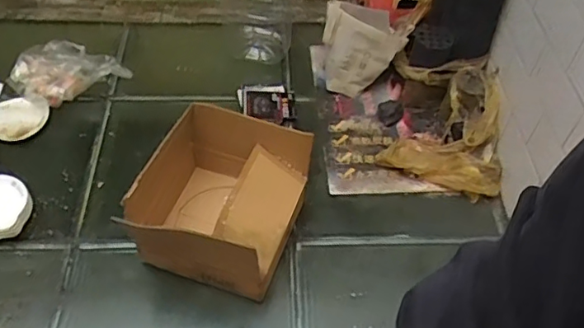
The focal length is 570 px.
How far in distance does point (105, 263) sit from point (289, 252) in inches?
22.56

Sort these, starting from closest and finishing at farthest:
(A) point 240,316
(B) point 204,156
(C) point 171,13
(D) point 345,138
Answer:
(A) point 240,316
(B) point 204,156
(D) point 345,138
(C) point 171,13

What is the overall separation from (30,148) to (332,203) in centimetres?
118.2

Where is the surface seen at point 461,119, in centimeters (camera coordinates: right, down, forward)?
(61.0, -16.2, 203.5)

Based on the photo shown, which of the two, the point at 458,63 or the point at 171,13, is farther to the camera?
the point at 171,13

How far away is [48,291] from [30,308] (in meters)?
0.065

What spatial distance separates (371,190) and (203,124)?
628mm

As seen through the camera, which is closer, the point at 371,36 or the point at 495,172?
the point at 495,172

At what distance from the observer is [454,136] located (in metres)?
2.119

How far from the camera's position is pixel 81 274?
1.732 meters

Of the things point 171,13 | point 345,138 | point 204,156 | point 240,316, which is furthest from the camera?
point 171,13

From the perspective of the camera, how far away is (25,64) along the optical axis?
224.8 cm

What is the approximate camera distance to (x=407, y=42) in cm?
222.4

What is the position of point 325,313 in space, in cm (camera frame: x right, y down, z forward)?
(9.8, 43.9, 165.7)

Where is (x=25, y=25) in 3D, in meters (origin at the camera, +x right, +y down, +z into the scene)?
(-1.225, -0.640, 2.603)

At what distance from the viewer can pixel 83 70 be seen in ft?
7.427

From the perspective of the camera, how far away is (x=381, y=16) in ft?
7.450

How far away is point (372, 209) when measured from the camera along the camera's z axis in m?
1.953

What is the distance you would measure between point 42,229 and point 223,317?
678 mm

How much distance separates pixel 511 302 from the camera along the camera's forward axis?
0.843 ft

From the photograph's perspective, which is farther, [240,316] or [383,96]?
[383,96]

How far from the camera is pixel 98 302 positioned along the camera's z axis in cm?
165.4

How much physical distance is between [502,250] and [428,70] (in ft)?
6.295
